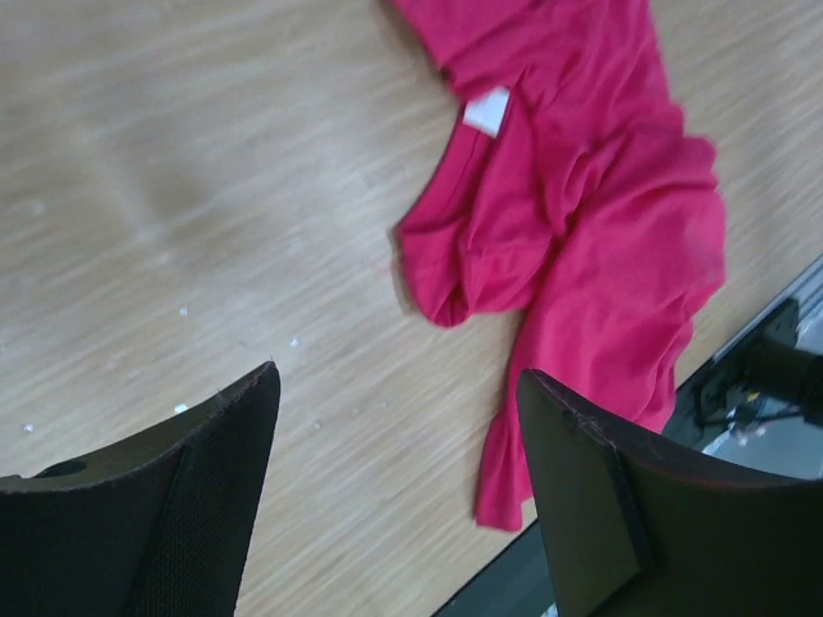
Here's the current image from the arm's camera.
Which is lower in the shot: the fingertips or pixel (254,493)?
In the shot, pixel (254,493) appears lower than the fingertips.
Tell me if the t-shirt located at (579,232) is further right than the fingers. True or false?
true
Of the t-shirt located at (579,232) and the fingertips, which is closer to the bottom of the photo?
The fingertips are closer to the bottom edge than the t-shirt located at (579,232).
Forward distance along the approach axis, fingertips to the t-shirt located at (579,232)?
17.0 cm more.
